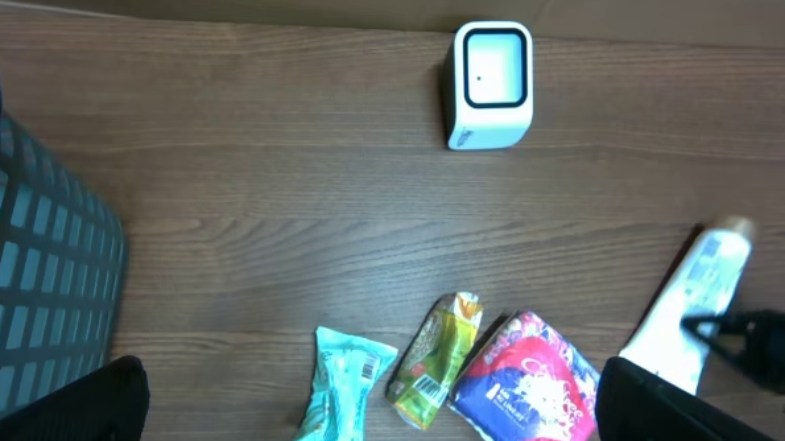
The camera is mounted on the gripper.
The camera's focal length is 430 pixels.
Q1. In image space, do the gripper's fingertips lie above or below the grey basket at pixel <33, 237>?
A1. below

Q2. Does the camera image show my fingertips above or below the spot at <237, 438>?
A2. above

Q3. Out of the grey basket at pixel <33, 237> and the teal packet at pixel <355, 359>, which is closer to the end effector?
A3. grey basket

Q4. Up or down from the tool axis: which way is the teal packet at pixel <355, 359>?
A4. down

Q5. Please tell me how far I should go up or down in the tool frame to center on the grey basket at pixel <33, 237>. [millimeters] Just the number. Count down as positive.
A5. 52

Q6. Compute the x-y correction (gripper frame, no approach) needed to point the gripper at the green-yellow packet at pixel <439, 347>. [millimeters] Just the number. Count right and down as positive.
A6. [73, 219]

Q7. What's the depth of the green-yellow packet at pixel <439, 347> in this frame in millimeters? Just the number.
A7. 423

